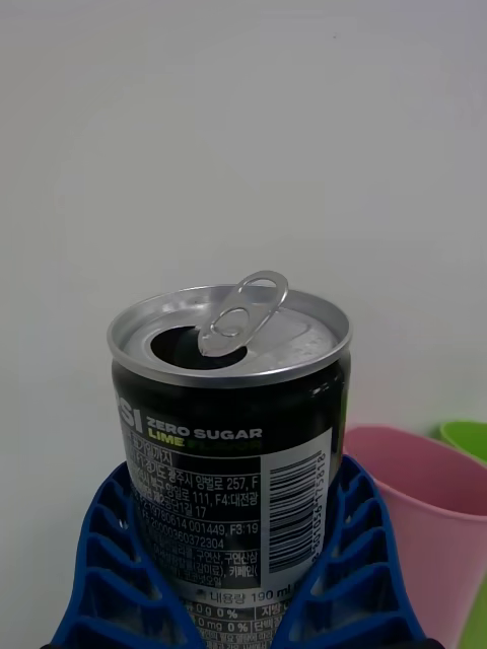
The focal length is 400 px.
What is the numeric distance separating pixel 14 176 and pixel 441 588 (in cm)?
46.7

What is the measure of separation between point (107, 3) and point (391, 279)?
0.35 metres

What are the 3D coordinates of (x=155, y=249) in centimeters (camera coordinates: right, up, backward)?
(-6.9, 6.1, -31.9)

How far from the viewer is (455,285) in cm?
47.8

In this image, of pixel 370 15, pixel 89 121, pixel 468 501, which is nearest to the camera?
pixel 89 121

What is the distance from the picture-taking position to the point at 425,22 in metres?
0.38

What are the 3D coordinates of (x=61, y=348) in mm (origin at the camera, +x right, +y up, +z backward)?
(-138, -17, -305)

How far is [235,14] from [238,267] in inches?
7.66

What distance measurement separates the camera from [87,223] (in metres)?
0.29

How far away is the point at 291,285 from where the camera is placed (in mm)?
381

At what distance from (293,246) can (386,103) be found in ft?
0.55

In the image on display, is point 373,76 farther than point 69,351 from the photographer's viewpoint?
Yes

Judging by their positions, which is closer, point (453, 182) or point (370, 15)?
point (370, 15)

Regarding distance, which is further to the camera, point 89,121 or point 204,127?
point 204,127

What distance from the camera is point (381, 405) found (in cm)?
47.1

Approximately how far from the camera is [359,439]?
0.46 meters

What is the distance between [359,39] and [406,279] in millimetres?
237

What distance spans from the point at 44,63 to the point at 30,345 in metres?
0.19

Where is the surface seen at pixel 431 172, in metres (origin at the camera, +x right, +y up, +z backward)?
(0.204, 0.165, -0.425)

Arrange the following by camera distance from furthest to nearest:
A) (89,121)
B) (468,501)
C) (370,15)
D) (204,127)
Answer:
1. (468,501)
2. (370,15)
3. (204,127)
4. (89,121)

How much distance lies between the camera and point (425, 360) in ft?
1.59

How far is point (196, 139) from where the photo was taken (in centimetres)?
31.4

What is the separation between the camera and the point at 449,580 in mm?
338
